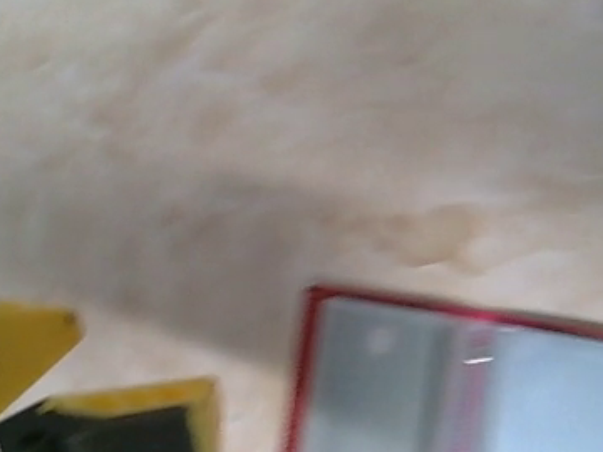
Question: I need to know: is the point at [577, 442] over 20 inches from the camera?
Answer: nope

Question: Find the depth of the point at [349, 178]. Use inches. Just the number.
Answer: 11

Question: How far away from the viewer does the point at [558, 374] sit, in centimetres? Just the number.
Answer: 22

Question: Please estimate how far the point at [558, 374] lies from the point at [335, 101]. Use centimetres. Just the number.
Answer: 15

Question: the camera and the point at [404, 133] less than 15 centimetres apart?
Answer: nope

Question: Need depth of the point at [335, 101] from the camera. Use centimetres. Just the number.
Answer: 30

